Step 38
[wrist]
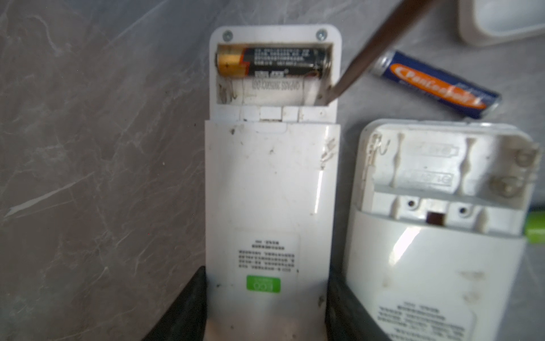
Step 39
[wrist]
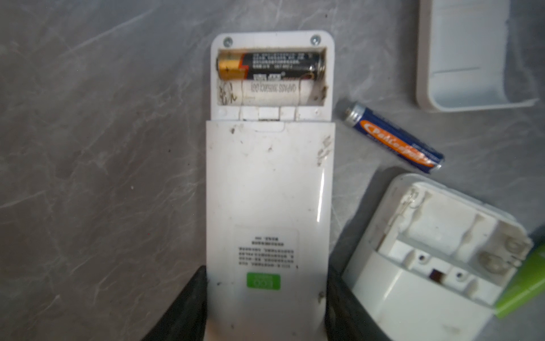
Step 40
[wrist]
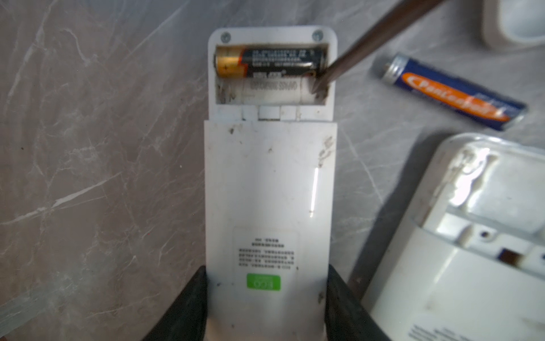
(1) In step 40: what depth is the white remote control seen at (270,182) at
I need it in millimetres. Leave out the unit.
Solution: 78
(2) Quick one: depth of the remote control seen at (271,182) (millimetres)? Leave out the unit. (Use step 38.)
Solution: 78
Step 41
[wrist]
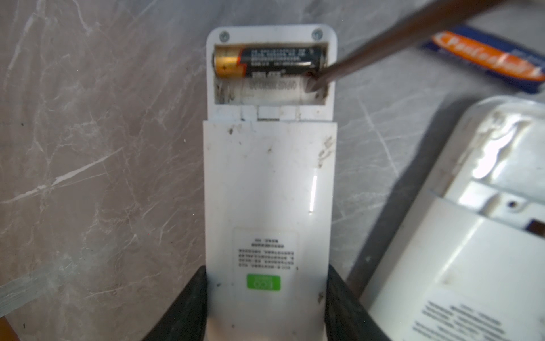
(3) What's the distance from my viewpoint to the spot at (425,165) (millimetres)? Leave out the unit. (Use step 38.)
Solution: 76
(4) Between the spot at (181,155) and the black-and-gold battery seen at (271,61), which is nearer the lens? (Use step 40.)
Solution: black-and-gold battery seen at (271,61)
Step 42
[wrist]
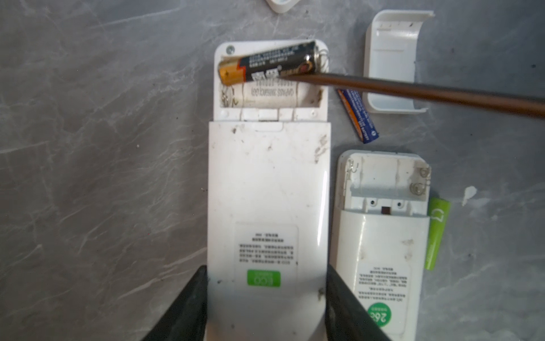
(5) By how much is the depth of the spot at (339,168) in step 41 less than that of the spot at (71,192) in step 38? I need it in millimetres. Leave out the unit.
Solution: 59
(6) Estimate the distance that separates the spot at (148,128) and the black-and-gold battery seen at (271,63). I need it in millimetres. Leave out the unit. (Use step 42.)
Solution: 97
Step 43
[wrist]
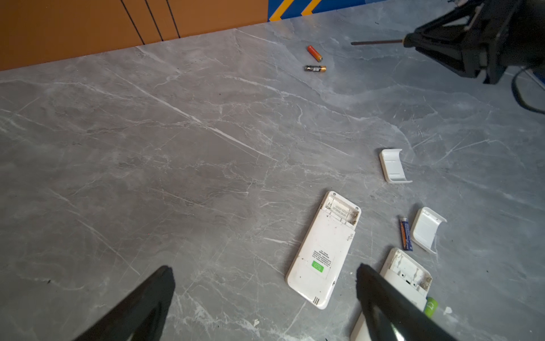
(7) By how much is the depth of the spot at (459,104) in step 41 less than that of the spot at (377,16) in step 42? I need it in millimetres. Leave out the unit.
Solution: 41
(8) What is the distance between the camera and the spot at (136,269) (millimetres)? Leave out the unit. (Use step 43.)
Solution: 246
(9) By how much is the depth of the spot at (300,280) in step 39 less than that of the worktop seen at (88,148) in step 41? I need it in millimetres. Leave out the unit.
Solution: 85
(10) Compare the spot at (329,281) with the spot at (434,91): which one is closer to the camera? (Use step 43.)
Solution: spot at (329,281)
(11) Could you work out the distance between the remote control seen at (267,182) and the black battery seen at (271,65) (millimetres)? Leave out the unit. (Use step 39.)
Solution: 46
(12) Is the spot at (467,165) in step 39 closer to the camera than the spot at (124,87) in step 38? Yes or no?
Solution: yes
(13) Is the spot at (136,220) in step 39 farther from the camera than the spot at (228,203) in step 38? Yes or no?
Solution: yes
